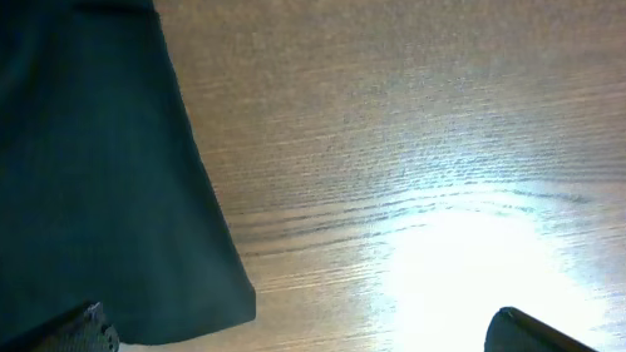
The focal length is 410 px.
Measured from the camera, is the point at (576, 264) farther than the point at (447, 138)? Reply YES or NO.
YES
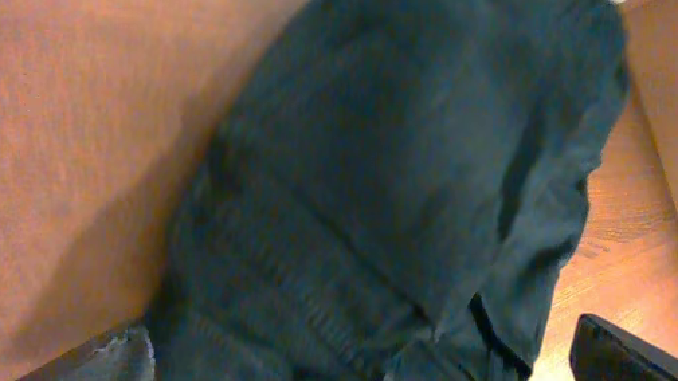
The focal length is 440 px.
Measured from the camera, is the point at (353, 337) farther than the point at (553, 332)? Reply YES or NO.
NO
